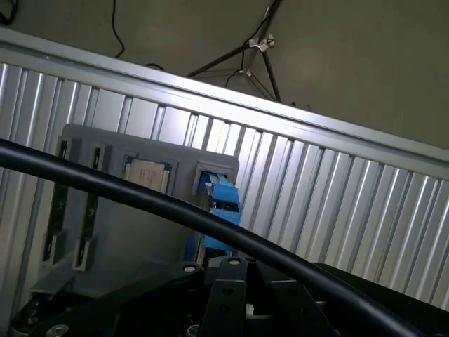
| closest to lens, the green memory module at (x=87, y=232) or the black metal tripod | the green memory module |
